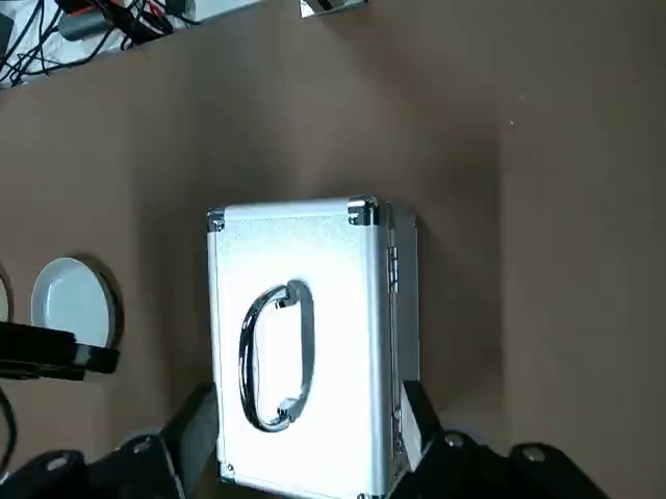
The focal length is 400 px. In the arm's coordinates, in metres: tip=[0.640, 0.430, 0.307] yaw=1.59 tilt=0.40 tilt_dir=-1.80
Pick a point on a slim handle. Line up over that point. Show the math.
Slim handle: pixel (247, 364)
Going straight down, the gripper lands at: (433, 296)
Offset right in the picture ≈ -0.097 m
Offset up in the picture ≈ -0.027 m
Picture right, in the arm's axes = (cos(yaw), sin(yaw)) = (cos(1.59), sin(1.59)) = (-0.019, 1.000)
Picture up, in the arm's axes = (-sin(yaw), cos(yaw)) = (-1.000, -0.019)
Move = offset right · picture right + offset up · picture up = -0.097 · (-0.019, 1.000) + (-0.027) · (-1.000, -0.019) = (0.029, -0.096) m
Target = tip + move = (0.640, 0.430) + (0.029, -0.096) = (0.669, 0.334) m
Distance to move = √(0.029² + (-0.096)²) = 0.100 m
Lined up already (within 0.02 m)? 0.100 ≥ 0.02, so no
